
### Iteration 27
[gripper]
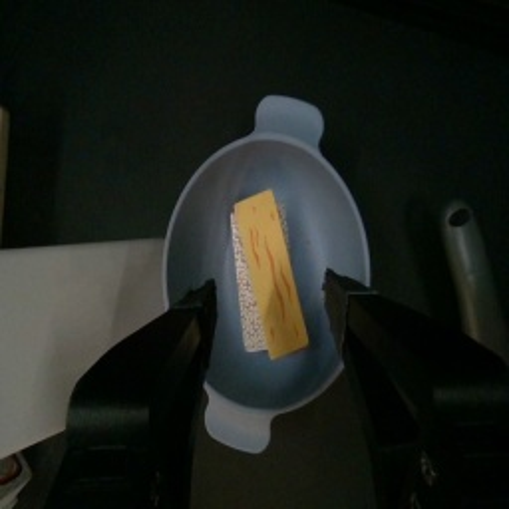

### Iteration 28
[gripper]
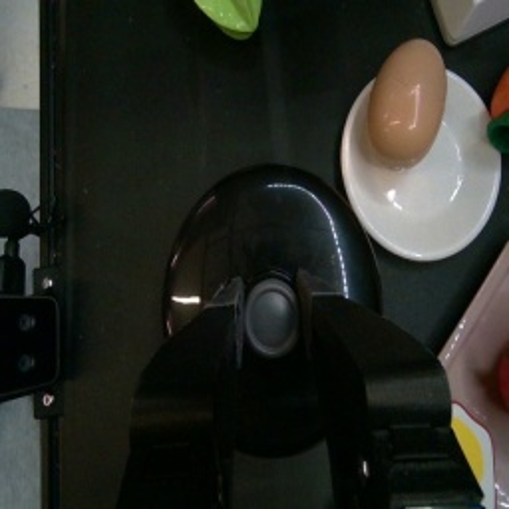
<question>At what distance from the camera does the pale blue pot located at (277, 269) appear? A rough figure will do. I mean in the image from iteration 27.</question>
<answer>202 millimeters.</answer>
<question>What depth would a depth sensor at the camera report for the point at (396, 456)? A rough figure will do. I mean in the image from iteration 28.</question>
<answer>67 millimeters.</answer>
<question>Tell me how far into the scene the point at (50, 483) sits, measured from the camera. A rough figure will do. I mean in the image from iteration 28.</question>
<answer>236 millimeters.</answer>
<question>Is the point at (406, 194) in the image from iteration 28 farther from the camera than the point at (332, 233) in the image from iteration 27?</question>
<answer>Yes.</answer>
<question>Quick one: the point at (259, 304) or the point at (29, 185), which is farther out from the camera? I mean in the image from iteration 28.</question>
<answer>The point at (29, 185).</answer>
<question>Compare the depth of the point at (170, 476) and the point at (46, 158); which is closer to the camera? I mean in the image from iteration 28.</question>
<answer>The point at (170, 476).</answer>
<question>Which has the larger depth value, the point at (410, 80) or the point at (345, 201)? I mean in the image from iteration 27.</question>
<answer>The point at (410, 80).</answer>
